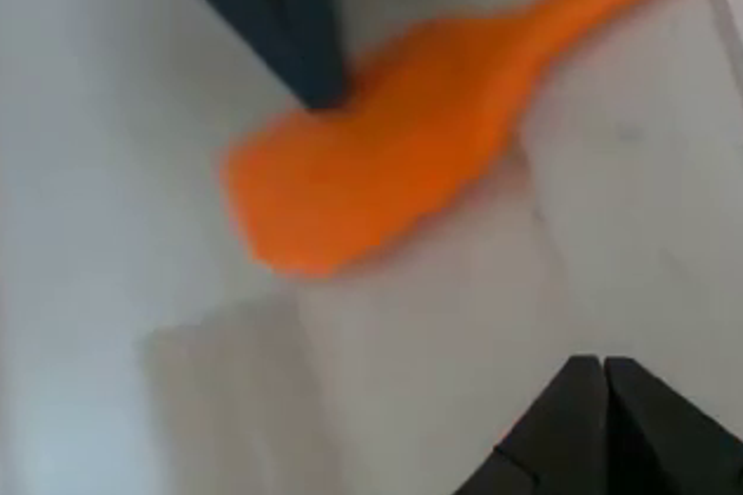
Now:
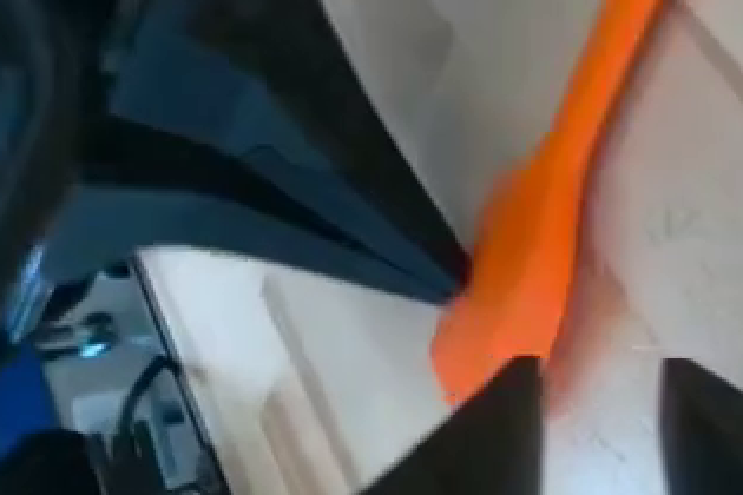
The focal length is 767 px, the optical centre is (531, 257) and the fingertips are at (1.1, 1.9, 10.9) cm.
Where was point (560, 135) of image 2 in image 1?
[537, 18]
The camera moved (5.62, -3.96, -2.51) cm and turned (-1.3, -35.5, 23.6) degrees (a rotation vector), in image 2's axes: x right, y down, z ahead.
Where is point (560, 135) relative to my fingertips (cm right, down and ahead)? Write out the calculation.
Same point in image 1: (537, 18)
Lens distortion: small
Corrected for the turn = (537, 18) rotated by (1.3, 35.5, -23.6) degrees = (937, -135)
Disparity in x = 937 - 560 = 377 px
Pixels from centre = 937 - 531 = 406 px
Depth = (focal length × move right - pixels from centre × move ahead) / disparity = (767 × 5.62 - 406 × (-2.51)) / 377 = (4310.54 - (-1019.06)) / 377 = 5329.6 / 377 = 14.1 cm
Right of the camera = (x - centre x) × depth / focal length = (560 - 531) × 14.1 / 767 = 0.5 cm
Down from the camera = (y - centre y) × depth / focal length = (135 - 257) × 14.1 / 767 = -2.2 cm
Offset = (right, down, depth) - fingertips = (0.5, -2.2, 14.1) - (1.1, 1.9, 10.9) = (-0.6, -4.1, 3.2) cm
Between the fingers? no
